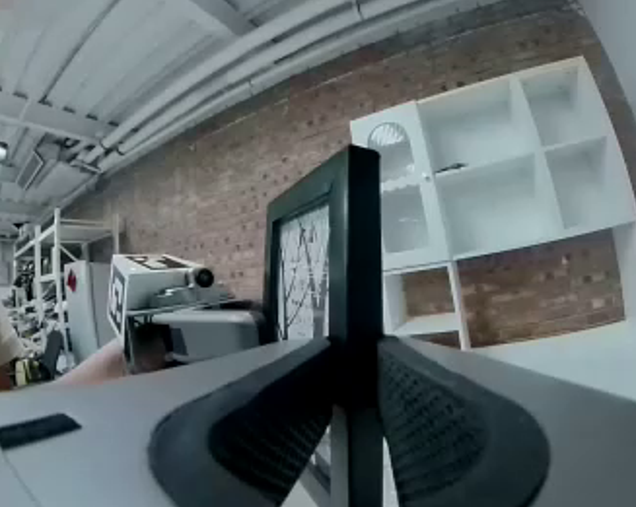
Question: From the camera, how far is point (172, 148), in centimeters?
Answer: 244.9cm.

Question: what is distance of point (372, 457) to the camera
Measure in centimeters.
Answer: 11.5cm.

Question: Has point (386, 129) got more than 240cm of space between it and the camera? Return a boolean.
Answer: False

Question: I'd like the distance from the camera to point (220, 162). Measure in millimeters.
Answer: 2115mm.

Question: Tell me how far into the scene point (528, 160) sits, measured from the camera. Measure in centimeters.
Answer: 93.0cm.

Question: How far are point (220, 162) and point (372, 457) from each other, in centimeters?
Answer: 227.2cm.

